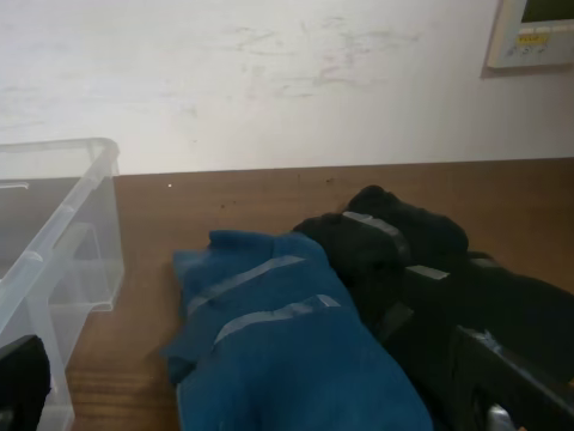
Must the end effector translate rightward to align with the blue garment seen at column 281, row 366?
yes
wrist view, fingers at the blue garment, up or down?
down
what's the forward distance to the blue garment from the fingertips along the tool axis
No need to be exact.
8 centimetres
